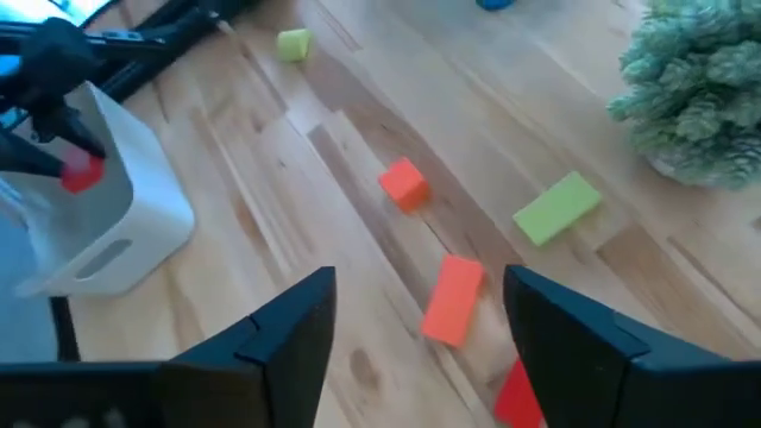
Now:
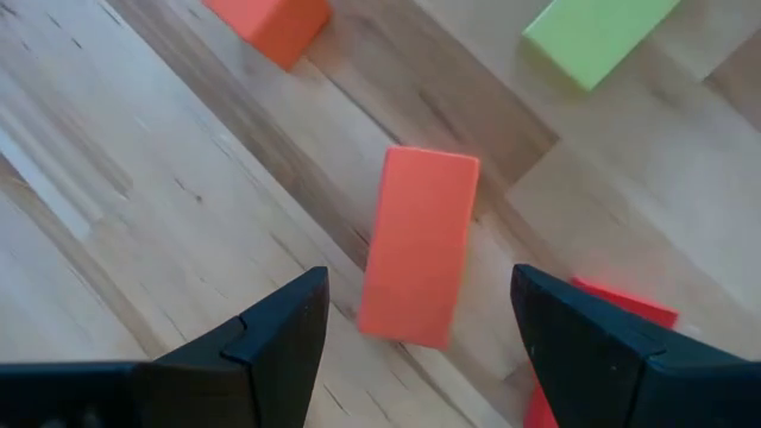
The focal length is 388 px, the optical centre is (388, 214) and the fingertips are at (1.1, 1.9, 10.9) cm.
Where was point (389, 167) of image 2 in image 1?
[444, 264]
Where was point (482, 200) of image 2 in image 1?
[486, 287]
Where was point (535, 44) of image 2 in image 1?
[516, 222]
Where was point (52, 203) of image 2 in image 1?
[276, 254]
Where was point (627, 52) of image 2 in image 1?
[557, 231]
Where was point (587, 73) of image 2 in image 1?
[537, 238]
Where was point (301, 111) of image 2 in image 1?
[408, 233]
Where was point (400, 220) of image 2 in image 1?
[446, 285]
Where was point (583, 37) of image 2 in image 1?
[537, 223]
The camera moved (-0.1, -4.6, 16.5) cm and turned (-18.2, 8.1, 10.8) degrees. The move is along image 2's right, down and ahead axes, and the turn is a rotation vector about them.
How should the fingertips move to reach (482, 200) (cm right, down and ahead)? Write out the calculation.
Match in image 1: (486, 287)
Lens distortion: small
With the camera's turn undone = (486, 287) rotated by (18.2, -8.1, -10.8) degrees = (429, 149)
Shift in x = 429 − 482 = -53 px
Pixels from centre = 429 − 388 = 41 px
Depth = (focal length × move right − pixels from centre × move ahead) / shift = (388 × (-0.1) − 41 × 16.5) / (-53) = (-38.8 − 676.5) / (-53) = -715.3 / (-53) = 13.5 cm
Right of the camera = (x − centre x) × depth / focal length = (482 − 388) × 13.5 / 388 = 3.3 cm
Down from the camera = (y − centre y) × depth / focal length = (200 − 214) × 13.5 / 388 = -0.5 cm
From the fingertips = (right, down, depth) − fingertips = (3.3, -0.5, 13.5) − (1.1, 1.9, 10.9) = (2.2, -2.4, 2.6) cm
Between the fingers? no
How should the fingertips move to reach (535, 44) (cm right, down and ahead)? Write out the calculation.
Match in image 1: (516, 222)
Lens distortion: small
With the camera's turn undone = (516, 222) rotated by (18.2, -8.1, -10.8) degrees = (450, 78)
Shift in x = 450 − 535 = -85 px
Pixels from centre = 450 − 388 = 62 px
Depth = (focal length × move right − pixels from centre × move ahead) / shift = (388 × (-0.1) − 62 × 16.5) / (-85) = (-38.8 − 1023) / (-85) = -1061.8 / (-85) = 12.5 cm
Right of the camera = (x − centre x) × depth / focal length = (535 − 388) × 12.5 / 388 = 4.7 cm
Down from the camera = (y − centre y) × depth / focal length = (44 − 214) × 12.5 / 388 = -5.5 cm
From the fingertips = (right, down, depth) − fingertips = (4.7, -5.5, 12.5) − (1.1, 1.9, 10.9) = (3.6, -7.4, 1.6) cm
Between the fingers? no
